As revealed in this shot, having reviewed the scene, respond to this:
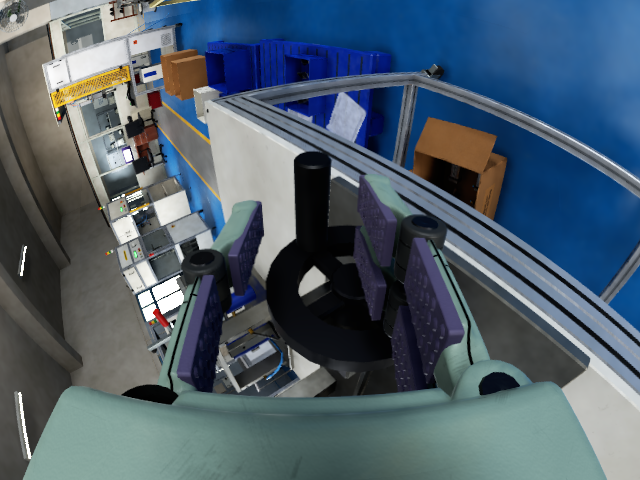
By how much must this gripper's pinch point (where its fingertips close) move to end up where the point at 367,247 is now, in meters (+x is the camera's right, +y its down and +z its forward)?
(0.025, 0.005, 0.000)

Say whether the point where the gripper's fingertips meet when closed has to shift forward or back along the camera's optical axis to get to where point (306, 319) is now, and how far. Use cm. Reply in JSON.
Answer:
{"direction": "forward", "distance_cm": 2.3}

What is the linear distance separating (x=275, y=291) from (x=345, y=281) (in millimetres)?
39

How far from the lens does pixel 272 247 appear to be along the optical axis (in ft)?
2.043

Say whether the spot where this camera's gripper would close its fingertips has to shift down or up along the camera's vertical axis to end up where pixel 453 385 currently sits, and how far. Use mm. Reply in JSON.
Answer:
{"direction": "down", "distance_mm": 28}

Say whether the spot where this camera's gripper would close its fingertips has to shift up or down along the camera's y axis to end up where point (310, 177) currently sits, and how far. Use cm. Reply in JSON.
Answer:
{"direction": "up", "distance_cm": 3.0}

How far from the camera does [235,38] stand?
2.174 m

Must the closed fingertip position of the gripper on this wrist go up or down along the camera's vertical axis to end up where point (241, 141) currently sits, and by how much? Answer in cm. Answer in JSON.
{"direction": "up", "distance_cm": 18.1}

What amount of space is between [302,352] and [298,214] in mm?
76

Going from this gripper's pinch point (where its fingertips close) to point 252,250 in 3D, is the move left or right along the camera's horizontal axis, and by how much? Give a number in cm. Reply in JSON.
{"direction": "left", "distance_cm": 2.3}

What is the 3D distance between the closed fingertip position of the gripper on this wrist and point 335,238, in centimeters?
7.2

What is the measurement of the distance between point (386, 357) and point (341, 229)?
0.096 m

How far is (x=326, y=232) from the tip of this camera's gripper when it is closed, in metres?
0.056

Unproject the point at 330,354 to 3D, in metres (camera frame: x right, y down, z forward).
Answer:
(0.005, 0.054, 0.138)

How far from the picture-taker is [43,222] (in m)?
6.456

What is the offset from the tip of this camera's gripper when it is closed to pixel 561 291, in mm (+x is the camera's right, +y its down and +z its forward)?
(237, 51, 97)

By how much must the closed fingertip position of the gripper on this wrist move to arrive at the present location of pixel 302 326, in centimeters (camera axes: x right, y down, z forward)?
(-0.4, 4.5, 1.9)

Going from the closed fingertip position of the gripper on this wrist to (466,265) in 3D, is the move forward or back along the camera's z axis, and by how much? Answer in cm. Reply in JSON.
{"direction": "forward", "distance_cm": 6.7}

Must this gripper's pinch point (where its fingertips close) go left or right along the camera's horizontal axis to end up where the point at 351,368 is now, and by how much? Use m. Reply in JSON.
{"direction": "right", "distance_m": 0.020}

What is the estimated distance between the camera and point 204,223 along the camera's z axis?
5.368 metres
